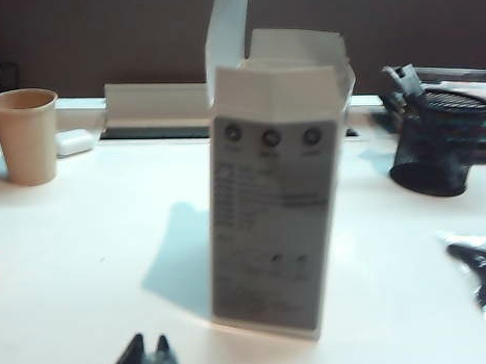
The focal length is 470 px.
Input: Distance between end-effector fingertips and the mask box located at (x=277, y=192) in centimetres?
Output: 20.0 centimetres
